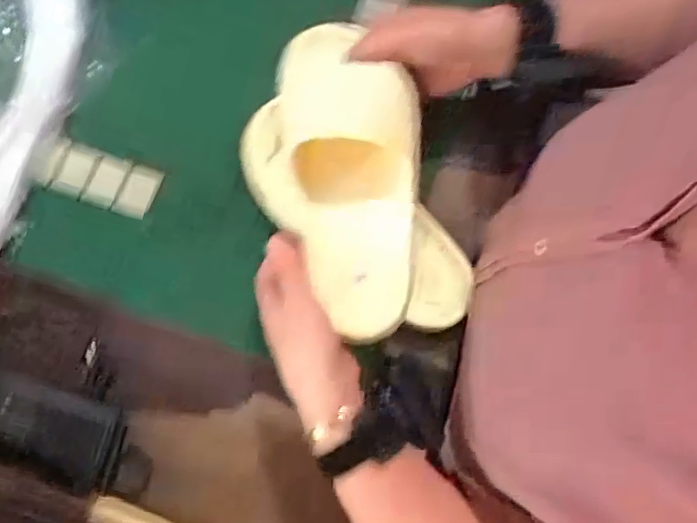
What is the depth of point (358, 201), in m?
0.406
